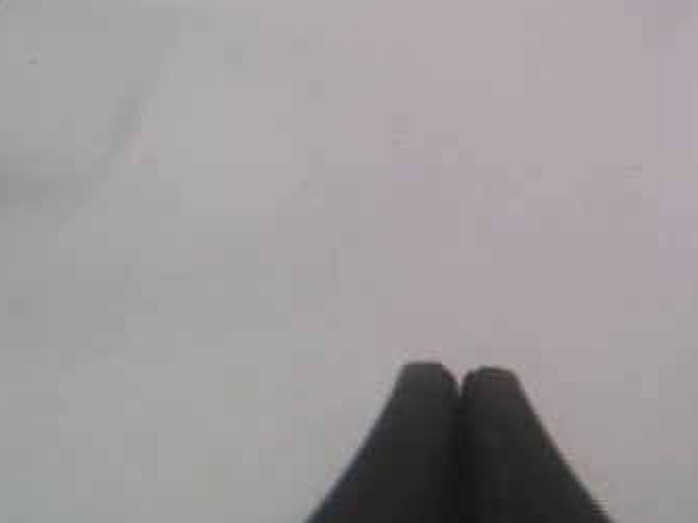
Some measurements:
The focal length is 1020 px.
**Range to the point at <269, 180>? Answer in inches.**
15.7 inches

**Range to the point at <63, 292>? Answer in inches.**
13.9 inches

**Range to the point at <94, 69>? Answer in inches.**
17.9 inches

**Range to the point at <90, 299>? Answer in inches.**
13.8 inches

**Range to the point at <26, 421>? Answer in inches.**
12.3 inches

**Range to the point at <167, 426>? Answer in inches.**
12.3 inches

